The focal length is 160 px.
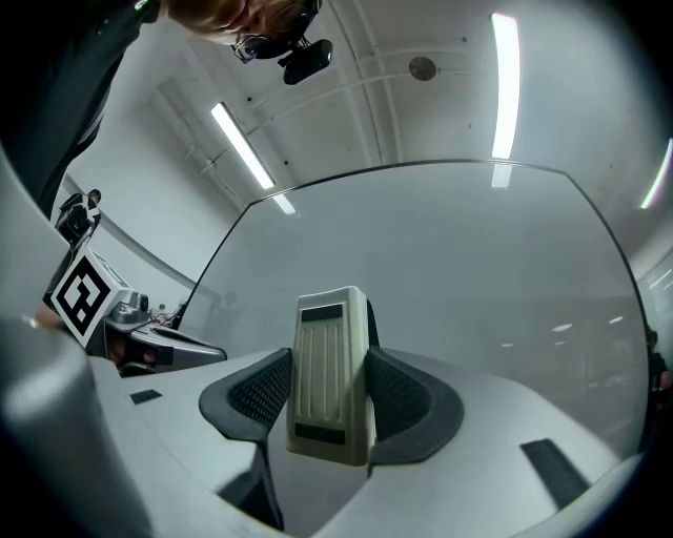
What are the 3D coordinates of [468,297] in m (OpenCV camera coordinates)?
(0.177, 0.041, 0.172)

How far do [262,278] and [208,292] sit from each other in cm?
25.2

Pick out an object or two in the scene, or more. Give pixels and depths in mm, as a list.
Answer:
- eraser (329, 372): 90 mm
- board (451, 274): 198 mm

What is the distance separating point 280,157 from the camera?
2164 millimetres

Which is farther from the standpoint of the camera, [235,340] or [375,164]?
[375,164]

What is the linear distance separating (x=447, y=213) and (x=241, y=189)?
3349 mm

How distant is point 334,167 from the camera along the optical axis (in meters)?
2.253

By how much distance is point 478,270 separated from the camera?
0.183 metres

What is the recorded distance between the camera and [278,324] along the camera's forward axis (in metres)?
0.265

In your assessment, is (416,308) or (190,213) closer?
(416,308)

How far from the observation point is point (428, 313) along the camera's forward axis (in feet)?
0.608

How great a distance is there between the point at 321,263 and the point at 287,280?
0.256ft

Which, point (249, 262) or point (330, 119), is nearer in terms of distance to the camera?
point (249, 262)

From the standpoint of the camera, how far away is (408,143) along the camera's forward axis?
1.743m

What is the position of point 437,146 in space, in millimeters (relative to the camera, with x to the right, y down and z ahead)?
(1442, -1693, 1669)

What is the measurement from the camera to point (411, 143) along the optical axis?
1.736 meters

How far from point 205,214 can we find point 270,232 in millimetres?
3037

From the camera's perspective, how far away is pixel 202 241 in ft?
7.844
